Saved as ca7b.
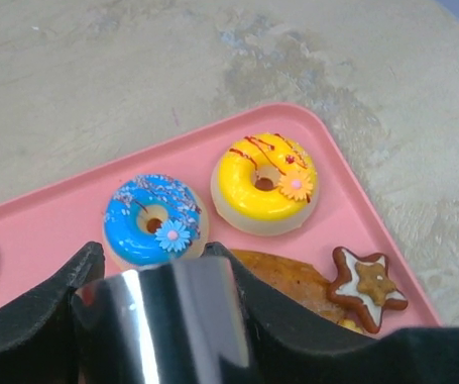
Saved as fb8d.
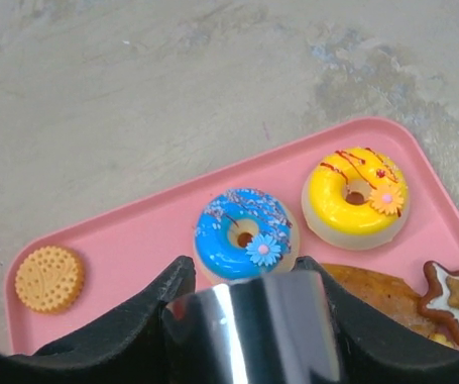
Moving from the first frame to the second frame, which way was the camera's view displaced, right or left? left
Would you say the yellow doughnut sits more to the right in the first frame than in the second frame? no
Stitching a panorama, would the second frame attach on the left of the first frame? yes
